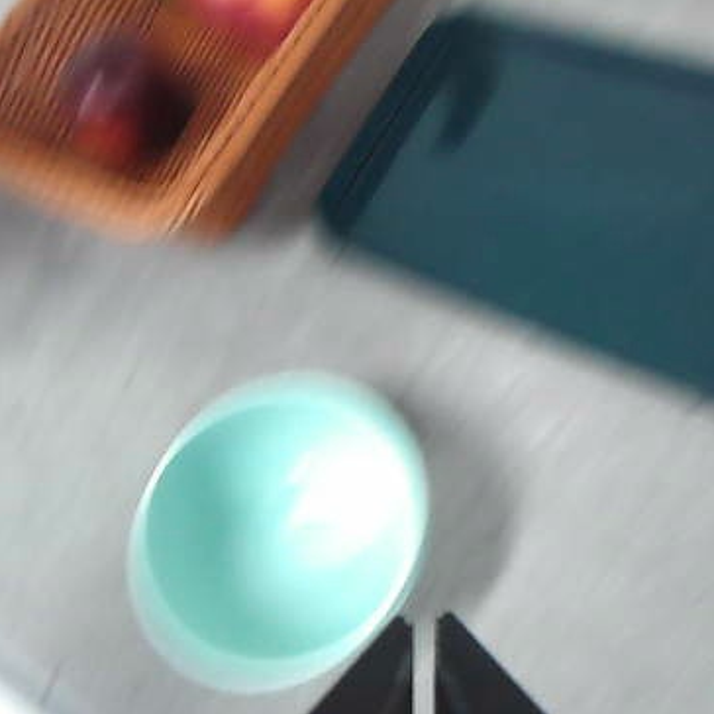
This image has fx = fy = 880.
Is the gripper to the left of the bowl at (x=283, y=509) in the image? No
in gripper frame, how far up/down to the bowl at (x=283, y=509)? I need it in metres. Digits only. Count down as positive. 0.106
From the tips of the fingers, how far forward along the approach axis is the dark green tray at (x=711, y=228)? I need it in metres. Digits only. 0.296
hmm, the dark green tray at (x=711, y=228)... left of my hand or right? right
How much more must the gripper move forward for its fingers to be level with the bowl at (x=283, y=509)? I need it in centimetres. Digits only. 25.9
